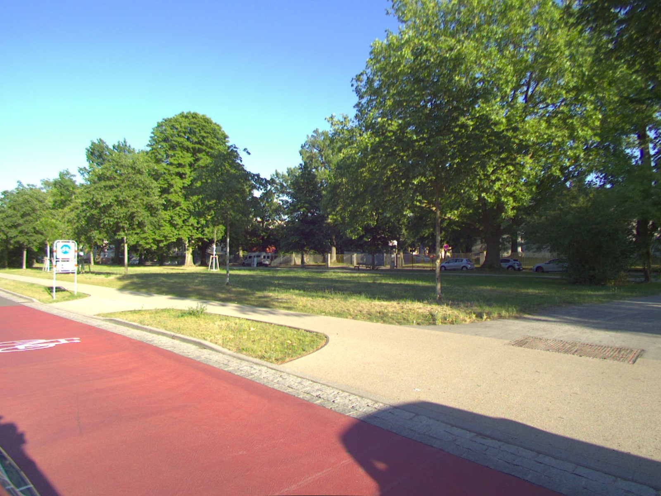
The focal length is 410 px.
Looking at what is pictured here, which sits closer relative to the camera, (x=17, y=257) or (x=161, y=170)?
(x=161, y=170)

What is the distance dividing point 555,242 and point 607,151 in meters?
11.7

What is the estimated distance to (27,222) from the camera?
140 ft

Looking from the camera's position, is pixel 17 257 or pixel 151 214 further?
pixel 17 257

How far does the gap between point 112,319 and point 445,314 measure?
7708 millimetres

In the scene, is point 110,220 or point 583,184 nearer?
point 583,184

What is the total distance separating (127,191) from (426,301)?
19340mm

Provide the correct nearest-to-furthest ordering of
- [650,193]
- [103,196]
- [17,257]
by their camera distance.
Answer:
1. [650,193]
2. [103,196]
3. [17,257]

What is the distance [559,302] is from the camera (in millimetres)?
10480

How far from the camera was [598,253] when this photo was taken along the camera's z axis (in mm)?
16645

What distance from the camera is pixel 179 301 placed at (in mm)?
13250

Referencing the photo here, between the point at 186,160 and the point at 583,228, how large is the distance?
4264 centimetres

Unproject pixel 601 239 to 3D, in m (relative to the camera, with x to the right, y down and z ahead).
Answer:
(10.36, -0.34, 16.13)

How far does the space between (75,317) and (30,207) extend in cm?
4518

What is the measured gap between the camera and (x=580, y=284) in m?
17.2

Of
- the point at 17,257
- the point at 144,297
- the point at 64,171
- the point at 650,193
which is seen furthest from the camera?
the point at 64,171

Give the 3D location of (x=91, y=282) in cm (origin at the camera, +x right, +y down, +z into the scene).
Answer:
(-1374, 195, 2320)

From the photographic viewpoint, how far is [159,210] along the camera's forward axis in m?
24.3

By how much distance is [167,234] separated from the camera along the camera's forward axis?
47406 mm

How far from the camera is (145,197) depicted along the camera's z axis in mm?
23906

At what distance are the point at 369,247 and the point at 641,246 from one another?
74.3 ft

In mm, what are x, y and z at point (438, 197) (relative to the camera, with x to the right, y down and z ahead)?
(2777, -1273, 10712)

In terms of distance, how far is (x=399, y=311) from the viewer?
31.6ft
